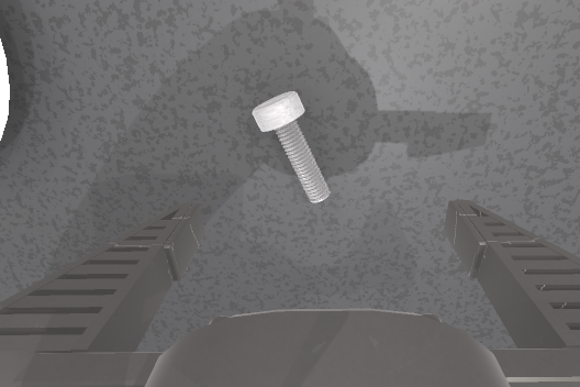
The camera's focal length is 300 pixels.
I need to move sideways to line up with the bolt, and the move is 0.6 in to the left.
I need to move sideways to line up with point <6, 241>, and the move is 8.2 in to the left.
Along the tool axis, the bolt sits beyond the tool tip by 1.4 in.
Looking down the gripper's axis, the fingertips are behind point <6, 241> by 2.5 in.
